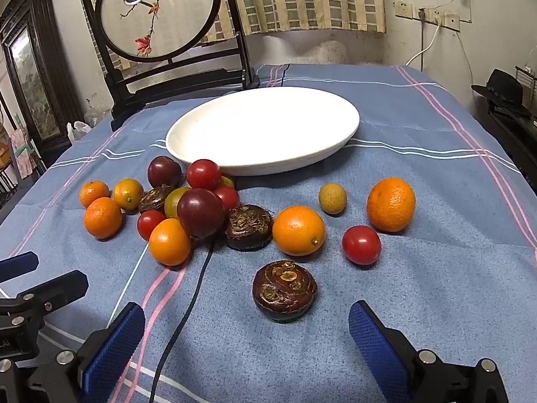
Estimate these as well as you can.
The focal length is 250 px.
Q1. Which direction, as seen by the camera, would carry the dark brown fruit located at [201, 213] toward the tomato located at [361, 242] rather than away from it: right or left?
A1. right

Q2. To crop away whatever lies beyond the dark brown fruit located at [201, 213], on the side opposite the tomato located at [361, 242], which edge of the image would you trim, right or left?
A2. left

